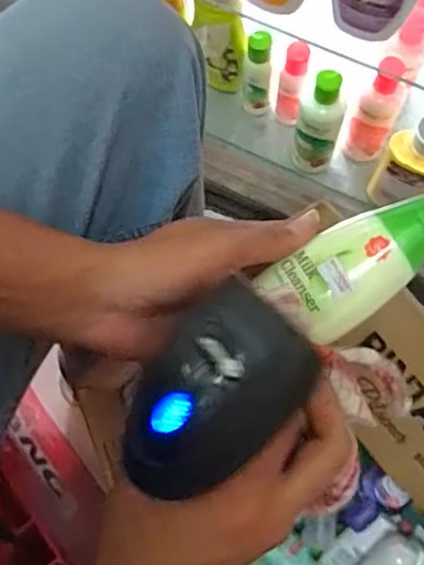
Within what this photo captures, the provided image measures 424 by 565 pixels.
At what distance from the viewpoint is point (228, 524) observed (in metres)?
0.277

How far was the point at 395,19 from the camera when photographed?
0.415m

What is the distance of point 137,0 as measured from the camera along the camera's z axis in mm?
349

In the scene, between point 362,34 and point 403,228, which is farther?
point 362,34

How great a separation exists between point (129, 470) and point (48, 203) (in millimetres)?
160

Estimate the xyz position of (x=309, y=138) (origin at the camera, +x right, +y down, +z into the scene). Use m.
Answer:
(0.104, -0.154, 0.622)

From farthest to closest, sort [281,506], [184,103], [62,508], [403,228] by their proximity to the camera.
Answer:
[62,508], [184,103], [403,228], [281,506]

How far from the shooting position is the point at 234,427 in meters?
0.268

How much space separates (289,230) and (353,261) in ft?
0.127

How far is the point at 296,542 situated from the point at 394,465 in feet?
0.355

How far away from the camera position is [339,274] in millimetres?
313

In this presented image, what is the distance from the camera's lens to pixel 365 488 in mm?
544

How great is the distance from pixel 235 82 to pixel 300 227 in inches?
16.69

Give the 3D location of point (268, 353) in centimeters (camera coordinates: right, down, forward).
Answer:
(2.5, 2.9, 26.2)

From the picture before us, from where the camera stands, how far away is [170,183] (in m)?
0.383

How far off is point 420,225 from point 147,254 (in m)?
0.145

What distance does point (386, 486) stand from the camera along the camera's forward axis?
53.5 cm

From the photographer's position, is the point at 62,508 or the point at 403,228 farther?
the point at 62,508

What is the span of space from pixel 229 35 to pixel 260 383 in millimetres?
462

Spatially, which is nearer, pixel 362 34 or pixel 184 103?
pixel 184 103

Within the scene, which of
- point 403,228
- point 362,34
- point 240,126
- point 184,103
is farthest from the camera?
point 240,126

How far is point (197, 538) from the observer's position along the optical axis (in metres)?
0.282

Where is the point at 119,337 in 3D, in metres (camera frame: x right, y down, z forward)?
(-0.045, 0.026, 0.314)
